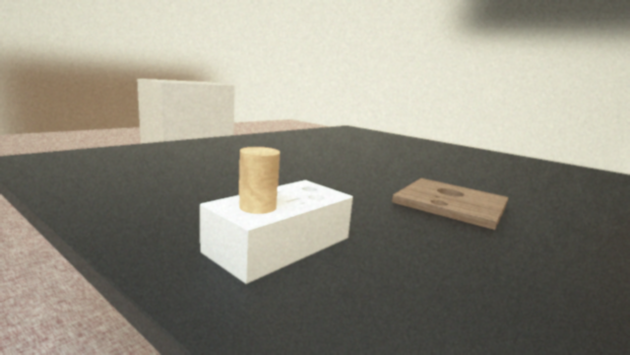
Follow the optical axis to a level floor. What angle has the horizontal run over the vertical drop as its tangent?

around 74°

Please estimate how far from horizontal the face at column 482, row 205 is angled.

around 0°

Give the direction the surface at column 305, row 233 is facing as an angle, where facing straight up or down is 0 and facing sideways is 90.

around 90°

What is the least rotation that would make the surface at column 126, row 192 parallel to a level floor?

around 0°

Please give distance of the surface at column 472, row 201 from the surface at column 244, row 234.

around 47.9 centimetres

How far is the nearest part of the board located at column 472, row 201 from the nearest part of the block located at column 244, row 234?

around 19.6 centimetres

